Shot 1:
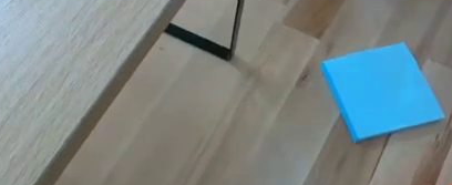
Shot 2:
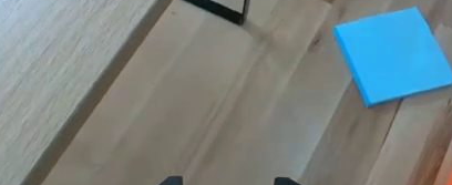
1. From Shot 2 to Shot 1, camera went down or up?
Up
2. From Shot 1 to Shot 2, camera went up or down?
Down
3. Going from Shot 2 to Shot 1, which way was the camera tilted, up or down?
Up
